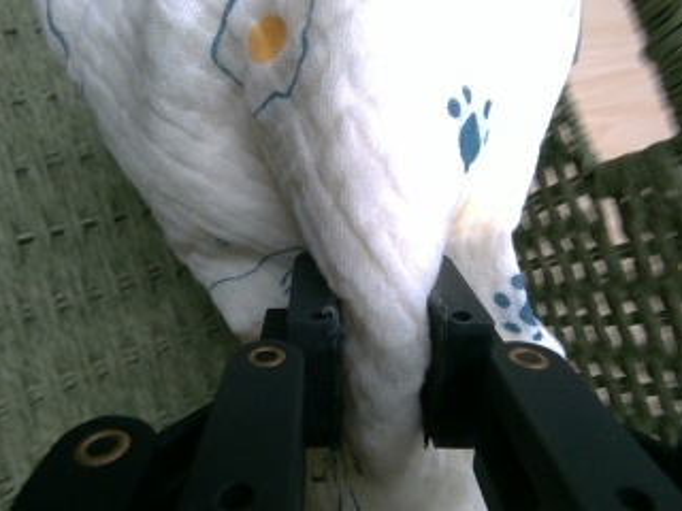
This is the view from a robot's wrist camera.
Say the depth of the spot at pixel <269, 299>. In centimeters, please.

It's roughly 10.2 centimeters from the lens.

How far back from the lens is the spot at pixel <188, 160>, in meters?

The spot at pixel <188, 160> sits about 0.088 meters away.

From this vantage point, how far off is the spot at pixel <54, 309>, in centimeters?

Around 15.5 centimeters.

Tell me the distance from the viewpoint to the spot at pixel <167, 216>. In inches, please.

Roughly 3.8 inches from the viewpoint.

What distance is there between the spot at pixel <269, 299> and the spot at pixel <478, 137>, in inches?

Around 2.1 inches.

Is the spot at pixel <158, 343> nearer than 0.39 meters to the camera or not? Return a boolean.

true

